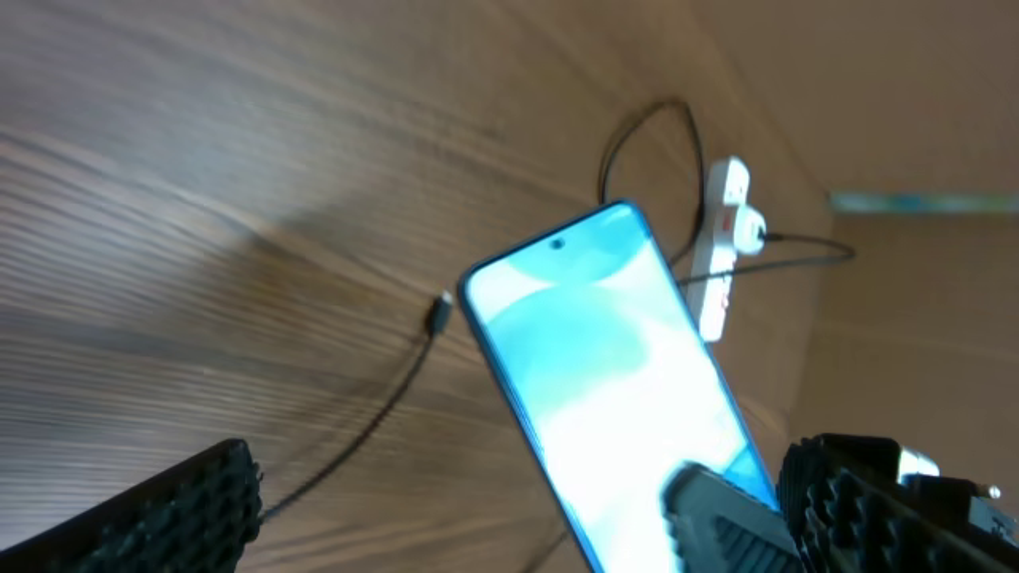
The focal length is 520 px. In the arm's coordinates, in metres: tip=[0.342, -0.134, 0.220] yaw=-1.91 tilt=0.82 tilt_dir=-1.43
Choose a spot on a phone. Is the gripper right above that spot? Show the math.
Phone: at (602, 366)
Spot straight below the gripper: (195, 315)
Error right in the picture ≈ 0.072 m
Error up in the picture ≈ 0.001 m
Picture right, in the arm's axes = (cos(yaw), sin(yaw)) = (cos(-1.91), sin(-1.91)) = (-0.333, -0.943)
Picture up, in the arm's axes = (-sin(yaw), cos(yaw)) = (0.943, -0.333)
Move = error right × picture right + error up × picture up = 0.072 × (-0.333, -0.943) + 0.001 × (0.943, -0.333) = (-0.023, -0.068) m
New position = tip + move = (0.342, -0.134) + (-0.023, -0.068) = (0.319, -0.202) m
Distance to move = √((-0.023)² + (-0.068)²) = 0.072 m
Lined up (within 0.02 m)? 0.072 ≥ 0.02, so no
